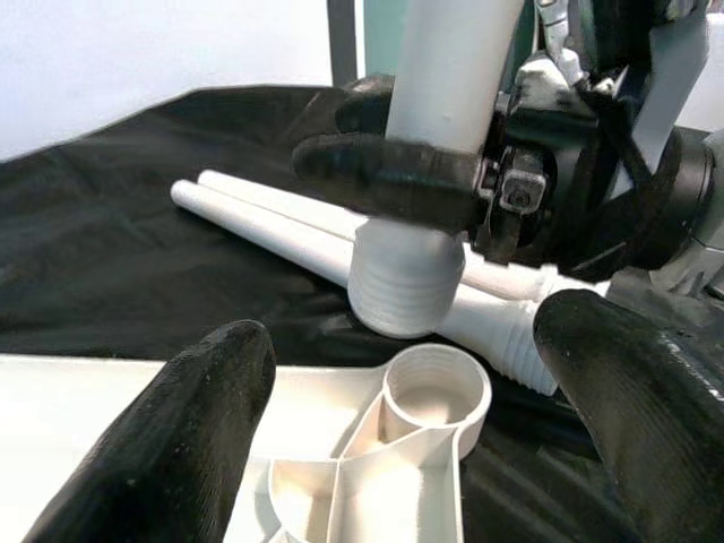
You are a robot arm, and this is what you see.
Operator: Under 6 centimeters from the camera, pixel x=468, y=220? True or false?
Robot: false
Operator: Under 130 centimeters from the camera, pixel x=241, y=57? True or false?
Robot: true
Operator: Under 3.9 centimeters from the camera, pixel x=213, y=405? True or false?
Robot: false
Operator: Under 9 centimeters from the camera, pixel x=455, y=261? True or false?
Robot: false
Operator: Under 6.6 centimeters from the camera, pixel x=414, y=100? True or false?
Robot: false
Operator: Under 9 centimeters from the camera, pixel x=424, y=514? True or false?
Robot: false
